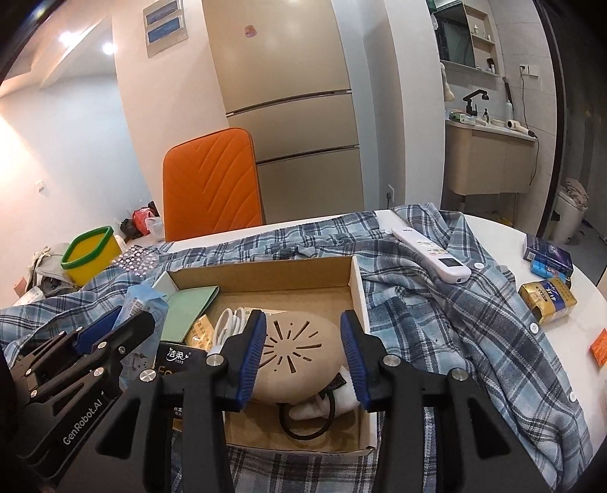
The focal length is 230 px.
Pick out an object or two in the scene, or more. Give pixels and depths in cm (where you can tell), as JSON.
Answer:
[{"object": "black hair tie", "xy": [304, 423]}, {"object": "desk", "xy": [505, 235]}, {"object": "white remote", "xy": [429, 254], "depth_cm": 22.9}, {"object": "small packs", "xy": [548, 300]}, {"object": "white cable", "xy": [228, 326]}]

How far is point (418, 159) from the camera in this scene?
0.97 m

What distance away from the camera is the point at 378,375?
7.5 centimetres

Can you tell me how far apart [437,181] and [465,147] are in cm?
26.0

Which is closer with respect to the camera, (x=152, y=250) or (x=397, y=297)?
(x=397, y=297)

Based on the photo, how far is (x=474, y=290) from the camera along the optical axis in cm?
18.2

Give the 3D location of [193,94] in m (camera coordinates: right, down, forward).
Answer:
(-0.693, -1.016, 1.085)

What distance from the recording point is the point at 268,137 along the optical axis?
0.86 metres

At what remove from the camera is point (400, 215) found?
0.36 m

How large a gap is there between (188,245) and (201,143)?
30.4 cm

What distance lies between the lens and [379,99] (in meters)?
1.07

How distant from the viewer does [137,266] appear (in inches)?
13.19

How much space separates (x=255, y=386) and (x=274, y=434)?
0.05 m

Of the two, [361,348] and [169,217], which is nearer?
[361,348]

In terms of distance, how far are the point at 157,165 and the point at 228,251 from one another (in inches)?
59.46

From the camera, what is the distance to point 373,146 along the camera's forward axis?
136.9 centimetres

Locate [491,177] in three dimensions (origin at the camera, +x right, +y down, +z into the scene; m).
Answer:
(1.104, -0.460, 0.980)

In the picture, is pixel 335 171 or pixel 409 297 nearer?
pixel 409 297
